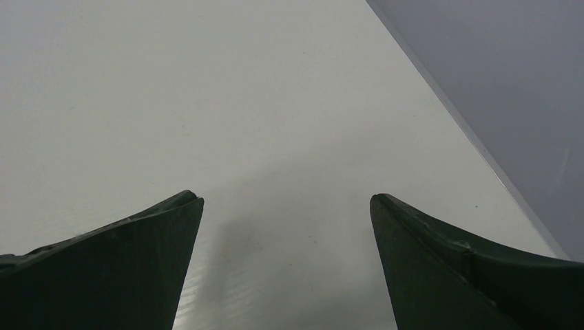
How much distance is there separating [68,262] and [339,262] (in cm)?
15.4

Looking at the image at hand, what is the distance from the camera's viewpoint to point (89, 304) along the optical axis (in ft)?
0.22

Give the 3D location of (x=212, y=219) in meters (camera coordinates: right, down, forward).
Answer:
(-0.051, 0.037, 0.195)

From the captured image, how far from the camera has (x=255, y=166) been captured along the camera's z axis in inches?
8.52

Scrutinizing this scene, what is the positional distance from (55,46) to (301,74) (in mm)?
215

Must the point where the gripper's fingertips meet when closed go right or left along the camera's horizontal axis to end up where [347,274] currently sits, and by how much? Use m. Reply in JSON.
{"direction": "right", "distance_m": 0.039}

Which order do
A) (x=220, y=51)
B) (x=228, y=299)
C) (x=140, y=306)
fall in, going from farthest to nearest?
1. (x=220, y=51)
2. (x=228, y=299)
3. (x=140, y=306)

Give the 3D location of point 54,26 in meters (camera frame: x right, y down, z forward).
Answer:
(-0.213, -0.124, 0.266)

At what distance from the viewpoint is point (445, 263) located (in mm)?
80

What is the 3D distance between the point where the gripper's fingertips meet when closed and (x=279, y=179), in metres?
0.06

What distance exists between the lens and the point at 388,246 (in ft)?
0.41

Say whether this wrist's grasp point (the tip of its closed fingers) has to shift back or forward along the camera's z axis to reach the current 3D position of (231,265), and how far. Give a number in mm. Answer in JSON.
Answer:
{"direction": "forward", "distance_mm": 34}

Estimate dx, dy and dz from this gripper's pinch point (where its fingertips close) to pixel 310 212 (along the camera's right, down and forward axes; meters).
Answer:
(0.017, 0.015, 0.054)

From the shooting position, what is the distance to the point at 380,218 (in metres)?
0.14

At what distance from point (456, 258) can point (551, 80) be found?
0.22 m

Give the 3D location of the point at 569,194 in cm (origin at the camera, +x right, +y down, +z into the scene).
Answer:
(20.9, 2.3, 22.0)

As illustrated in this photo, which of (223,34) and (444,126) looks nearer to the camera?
(444,126)

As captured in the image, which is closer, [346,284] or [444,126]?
[346,284]

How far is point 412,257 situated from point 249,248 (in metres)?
0.11

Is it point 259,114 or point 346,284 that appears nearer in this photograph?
point 346,284

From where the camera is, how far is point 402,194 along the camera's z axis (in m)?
0.22

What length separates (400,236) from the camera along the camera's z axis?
0.11 meters

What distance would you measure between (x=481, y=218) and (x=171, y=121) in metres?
0.24

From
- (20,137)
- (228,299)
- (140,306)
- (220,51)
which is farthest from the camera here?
(220,51)

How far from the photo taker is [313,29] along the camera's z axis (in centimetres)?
29.5

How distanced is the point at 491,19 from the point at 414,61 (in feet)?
0.27

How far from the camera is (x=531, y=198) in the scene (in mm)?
240
